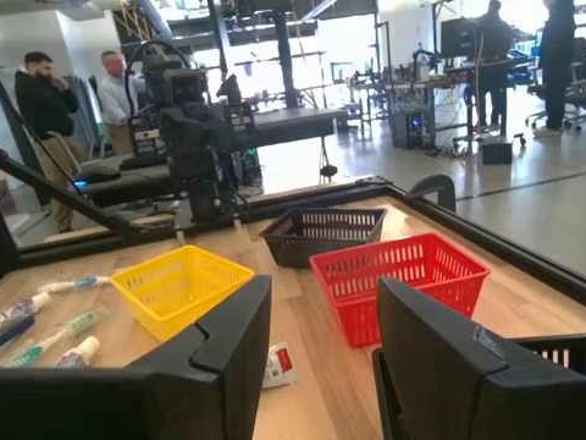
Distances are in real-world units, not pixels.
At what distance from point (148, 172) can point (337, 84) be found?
3.502 m

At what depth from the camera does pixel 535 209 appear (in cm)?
262.0

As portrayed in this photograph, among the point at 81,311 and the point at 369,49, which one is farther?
the point at 369,49

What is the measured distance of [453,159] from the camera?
4.108 m

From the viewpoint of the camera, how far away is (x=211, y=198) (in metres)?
0.743

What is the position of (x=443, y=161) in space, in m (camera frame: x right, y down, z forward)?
(1.545, -0.593, 4.050)

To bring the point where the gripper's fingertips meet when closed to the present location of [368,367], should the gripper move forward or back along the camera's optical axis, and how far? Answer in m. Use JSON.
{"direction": "forward", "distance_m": 0.241}

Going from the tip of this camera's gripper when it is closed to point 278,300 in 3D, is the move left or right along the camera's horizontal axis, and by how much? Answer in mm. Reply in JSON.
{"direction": "left", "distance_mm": 28}

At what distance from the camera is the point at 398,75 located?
167.24 inches

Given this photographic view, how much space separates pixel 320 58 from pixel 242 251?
3893mm

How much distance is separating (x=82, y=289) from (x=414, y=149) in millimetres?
4454

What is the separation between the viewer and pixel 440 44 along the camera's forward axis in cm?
407.1

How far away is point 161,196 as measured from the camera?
106.7 cm

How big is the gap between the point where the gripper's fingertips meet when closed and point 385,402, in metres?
0.188

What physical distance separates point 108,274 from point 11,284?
0.557 feet

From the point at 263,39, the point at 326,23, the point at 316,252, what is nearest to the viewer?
the point at 316,252

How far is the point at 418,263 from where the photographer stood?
46.2cm

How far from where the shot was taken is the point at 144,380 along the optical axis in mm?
35

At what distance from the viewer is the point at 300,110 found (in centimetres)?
136.3

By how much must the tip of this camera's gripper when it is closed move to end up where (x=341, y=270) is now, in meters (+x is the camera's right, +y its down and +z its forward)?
(0.044, 0.038, 0.342)

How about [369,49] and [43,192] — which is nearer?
[43,192]

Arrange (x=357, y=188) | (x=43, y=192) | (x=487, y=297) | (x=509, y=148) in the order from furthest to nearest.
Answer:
(x=509, y=148), (x=357, y=188), (x=43, y=192), (x=487, y=297)

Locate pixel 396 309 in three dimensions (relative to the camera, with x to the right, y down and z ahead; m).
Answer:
(0.024, 0.021, 0.090)

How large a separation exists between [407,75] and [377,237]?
4.153 meters

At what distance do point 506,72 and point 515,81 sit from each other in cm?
46.9

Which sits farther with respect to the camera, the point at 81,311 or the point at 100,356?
the point at 81,311

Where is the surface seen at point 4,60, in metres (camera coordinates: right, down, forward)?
(-2.874, -1.587, 3.938)
